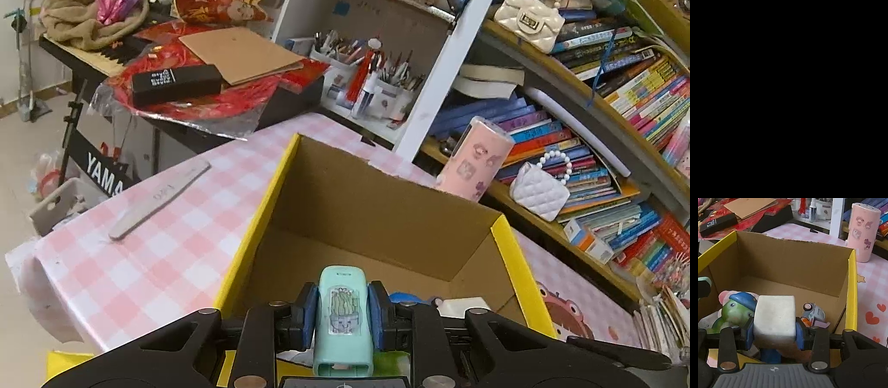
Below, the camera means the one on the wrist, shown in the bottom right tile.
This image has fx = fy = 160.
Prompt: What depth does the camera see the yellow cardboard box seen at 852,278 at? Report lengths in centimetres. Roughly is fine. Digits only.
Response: 21

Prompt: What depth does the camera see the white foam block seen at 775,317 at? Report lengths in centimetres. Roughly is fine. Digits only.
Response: 12

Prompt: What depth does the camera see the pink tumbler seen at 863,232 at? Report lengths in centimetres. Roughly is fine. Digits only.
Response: 39

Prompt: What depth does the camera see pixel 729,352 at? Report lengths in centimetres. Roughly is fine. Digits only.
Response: 7

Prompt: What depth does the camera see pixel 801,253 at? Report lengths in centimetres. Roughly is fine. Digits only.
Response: 29

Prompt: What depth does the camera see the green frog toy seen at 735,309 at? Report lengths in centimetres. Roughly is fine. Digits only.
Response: 17

